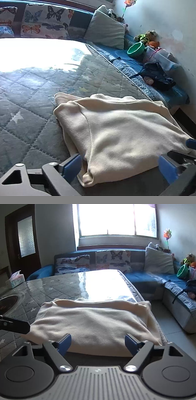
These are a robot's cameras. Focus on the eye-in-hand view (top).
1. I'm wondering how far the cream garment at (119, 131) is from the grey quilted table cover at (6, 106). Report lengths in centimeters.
A string stretched from the grey quilted table cover at (6, 106) to the cream garment at (119, 131) would measure 19.3 cm.
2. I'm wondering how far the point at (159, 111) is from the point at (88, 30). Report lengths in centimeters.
A string stretched from the point at (88, 30) to the point at (159, 111) would measure 193.1 cm.
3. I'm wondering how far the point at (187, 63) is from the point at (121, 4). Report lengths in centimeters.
A string stretched from the point at (121, 4) to the point at (187, 63) would measure 174.3 cm.
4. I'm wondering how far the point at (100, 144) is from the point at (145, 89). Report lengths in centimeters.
A string stretched from the point at (145, 89) to the point at (100, 144) would measure 124.6 cm.
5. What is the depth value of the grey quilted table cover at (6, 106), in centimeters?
In camera coordinates, the grey quilted table cover at (6, 106) has a depth of 22.6 cm.
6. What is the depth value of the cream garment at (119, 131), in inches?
From the viewpoint of this photo, the cream garment at (119, 131) is 9.0 in away.
